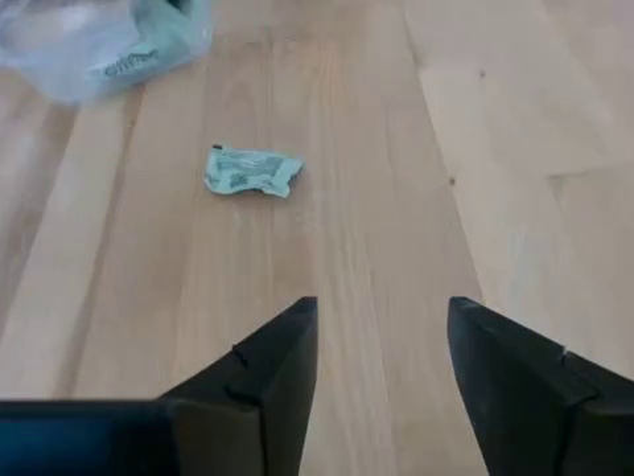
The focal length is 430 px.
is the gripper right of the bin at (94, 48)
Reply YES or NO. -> YES
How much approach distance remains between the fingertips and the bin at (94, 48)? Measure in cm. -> approximately 23.9 centimeters
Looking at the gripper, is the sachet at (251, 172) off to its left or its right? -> left
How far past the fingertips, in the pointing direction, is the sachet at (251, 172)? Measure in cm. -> approximately 14.0 centimeters
